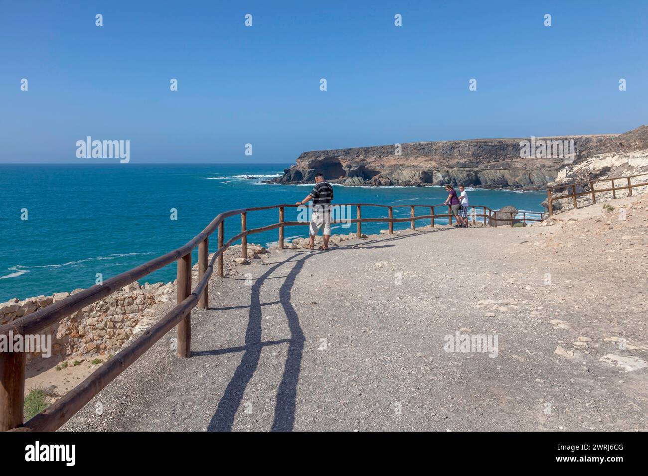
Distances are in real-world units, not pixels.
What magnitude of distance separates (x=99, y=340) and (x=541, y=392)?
10507 millimetres

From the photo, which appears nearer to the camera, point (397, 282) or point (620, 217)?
point (397, 282)

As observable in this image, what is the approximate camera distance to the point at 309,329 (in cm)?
533

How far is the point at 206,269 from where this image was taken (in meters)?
5.79

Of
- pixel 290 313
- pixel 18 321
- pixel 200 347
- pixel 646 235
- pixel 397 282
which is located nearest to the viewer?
pixel 18 321

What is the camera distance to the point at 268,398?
3.61 meters

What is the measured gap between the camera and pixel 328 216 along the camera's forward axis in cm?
1087

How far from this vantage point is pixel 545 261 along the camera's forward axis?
854cm

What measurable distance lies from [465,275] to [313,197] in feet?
14.7

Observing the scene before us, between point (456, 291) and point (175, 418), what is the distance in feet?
16.1

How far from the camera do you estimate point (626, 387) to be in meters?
3.57

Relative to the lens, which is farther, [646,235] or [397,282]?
[646,235]

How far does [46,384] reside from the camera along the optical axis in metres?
9.69

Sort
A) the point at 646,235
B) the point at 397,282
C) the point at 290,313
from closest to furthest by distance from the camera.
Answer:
the point at 290,313, the point at 397,282, the point at 646,235

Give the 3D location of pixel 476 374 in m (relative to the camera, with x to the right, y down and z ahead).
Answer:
(1.38, 1.24, 3.94)

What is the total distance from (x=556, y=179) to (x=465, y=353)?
111 ft

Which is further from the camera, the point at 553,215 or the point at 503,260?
the point at 553,215

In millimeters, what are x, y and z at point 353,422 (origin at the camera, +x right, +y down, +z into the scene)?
(214, 1361, 3186)

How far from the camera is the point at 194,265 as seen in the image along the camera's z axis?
11141mm

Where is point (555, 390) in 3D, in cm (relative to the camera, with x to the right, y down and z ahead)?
(191, 126, 358)

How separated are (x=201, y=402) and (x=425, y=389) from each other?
1.89 m

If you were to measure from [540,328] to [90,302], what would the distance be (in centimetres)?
470

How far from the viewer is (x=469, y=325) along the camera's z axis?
17.5 feet
